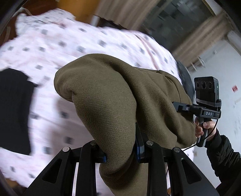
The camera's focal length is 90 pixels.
### The pink-and-white patterned bedsheet at [75, 45] — depth? A rough figure will do. Tell me briefly.
About 44 cm from the camera.

### What's the depth of the folded olive-green fleece garment at [108, 96] in this frame? A rough figure will do. Tell me briefly.
The folded olive-green fleece garment at [108, 96] sits about 9 cm away.

### Depth order question: does pixel [63, 138] come after pixel [141, 33] going away from the camera?
No.

### What's the camera's distance to pixel [59, 86]? A rough figure will do. Tell me briefly.
Looks like 11 cm.

### Measure how much further back pixel [190, 54] is relative to pixel [111, 157]. A rough figure will do. Tell me briefly.
134 cm farther.

### camera to pixel [79, 40] distance pls
A rough figure will do. Tell me briefly.
It's about 43 cm away.

### Based on this photo, what's the distance between the folded olive-green fleece garment at [108, 96] and the pink-and-white patterned bedsheet at [75, 45]? A rough figure will do. Tell me briefly.
55 cm

### Please report the distance between the lens and pixel [122, 150]. A rough figure will do. Tell me briefly.
I'd say 8 cm.

